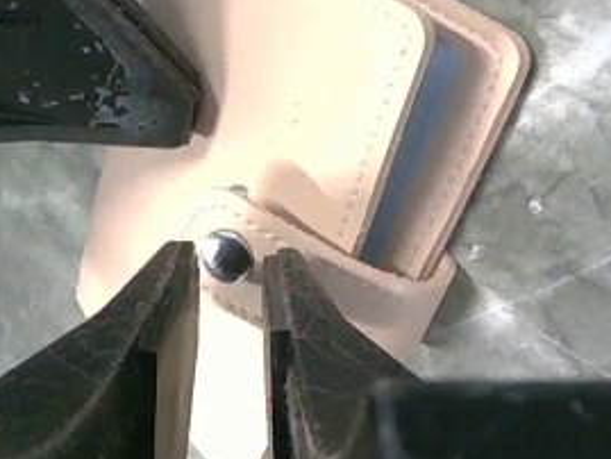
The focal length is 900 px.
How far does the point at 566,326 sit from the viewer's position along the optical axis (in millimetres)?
152

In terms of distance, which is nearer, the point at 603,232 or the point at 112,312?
the point at 112,312

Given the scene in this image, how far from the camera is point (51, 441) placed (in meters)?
0.069

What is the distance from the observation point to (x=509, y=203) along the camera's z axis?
0.153 metres

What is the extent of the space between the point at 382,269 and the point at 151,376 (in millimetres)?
75

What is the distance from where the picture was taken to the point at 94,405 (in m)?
0.081

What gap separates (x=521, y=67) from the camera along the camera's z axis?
0.463 feet

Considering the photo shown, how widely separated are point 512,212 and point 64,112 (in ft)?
0.269

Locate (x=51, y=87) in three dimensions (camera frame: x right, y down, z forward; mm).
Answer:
(-46, -26, 159)

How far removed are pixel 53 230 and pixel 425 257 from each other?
0.129 metres

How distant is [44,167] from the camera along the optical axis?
0.808ft

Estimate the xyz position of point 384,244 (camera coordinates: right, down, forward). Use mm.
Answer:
(14, 2, 161)

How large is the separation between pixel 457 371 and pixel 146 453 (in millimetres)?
91

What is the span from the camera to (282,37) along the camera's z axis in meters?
0.153

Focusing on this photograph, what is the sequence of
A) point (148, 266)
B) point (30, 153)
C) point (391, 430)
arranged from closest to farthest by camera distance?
1. point (391, 430)
2. point (148, 266)
3. point (30, 153)

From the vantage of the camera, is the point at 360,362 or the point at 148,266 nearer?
the point at 360,362

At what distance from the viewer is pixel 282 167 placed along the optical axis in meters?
0.160

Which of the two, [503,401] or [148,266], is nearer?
[503,401]

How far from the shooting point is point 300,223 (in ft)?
0.525

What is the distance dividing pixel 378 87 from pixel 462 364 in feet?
0.187

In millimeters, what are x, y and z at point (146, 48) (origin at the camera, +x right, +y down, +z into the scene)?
(-29, -33, 159)

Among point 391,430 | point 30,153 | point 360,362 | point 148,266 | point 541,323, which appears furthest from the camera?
point 30,153
